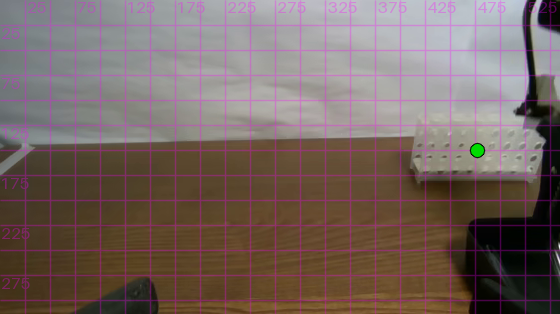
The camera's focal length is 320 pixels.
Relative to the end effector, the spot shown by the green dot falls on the right.
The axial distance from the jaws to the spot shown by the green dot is thirty-seven centimetres.
